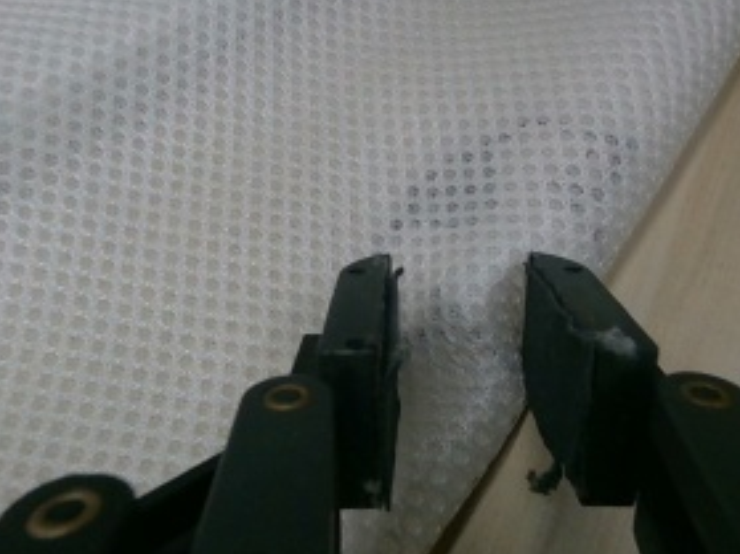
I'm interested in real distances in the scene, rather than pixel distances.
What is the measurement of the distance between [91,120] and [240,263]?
0.207ft

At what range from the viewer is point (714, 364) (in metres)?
0.124

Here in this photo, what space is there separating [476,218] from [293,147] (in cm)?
5.5

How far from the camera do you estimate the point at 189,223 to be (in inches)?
5.51

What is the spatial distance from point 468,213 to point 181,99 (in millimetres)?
86

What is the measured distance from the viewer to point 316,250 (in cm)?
11.5

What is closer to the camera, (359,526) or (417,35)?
(359,526)

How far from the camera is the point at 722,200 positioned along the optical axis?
0.141 metres

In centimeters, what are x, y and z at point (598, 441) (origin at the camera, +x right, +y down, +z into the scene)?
(2.8, 2.0, 7.0)

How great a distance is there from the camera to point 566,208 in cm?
10.7

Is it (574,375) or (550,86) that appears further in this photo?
(550,86)

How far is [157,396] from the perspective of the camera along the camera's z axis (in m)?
0.123

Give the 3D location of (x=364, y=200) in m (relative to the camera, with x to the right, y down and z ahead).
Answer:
(-0.001, -0.016, 0.121)

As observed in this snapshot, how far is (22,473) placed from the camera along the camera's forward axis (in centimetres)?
12.3

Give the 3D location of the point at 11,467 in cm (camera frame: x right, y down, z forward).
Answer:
(-7.3, 3.9, 12.4)

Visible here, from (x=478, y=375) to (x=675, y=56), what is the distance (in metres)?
0.103

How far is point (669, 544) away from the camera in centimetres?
6.4

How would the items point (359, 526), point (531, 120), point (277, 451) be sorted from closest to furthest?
point (277, 451), point (359, 526), point (531, 120)

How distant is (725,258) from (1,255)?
172 millimetres

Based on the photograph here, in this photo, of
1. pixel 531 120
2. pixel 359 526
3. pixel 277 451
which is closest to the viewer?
pixel 277 451

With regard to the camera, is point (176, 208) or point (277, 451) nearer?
point (277, 451)

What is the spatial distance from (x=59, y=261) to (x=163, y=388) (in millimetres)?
41

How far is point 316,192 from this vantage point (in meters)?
0.128
